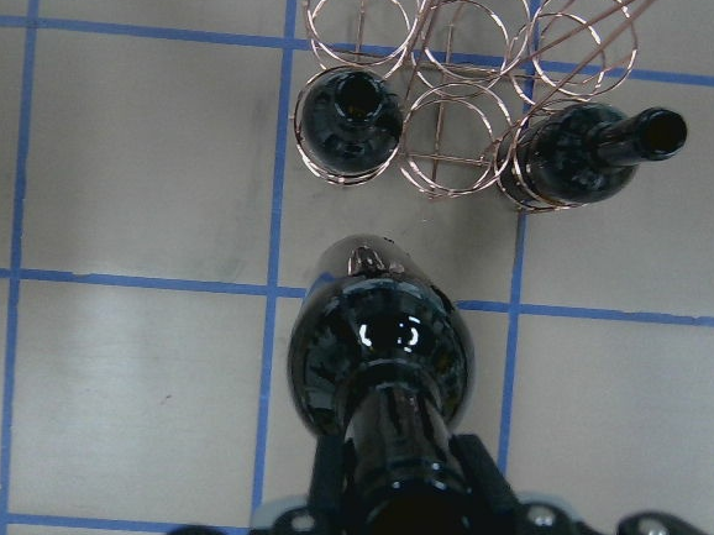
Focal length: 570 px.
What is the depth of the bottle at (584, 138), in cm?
39.6
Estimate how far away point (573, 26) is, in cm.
55.3
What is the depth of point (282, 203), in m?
0.548
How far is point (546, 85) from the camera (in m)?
0.553
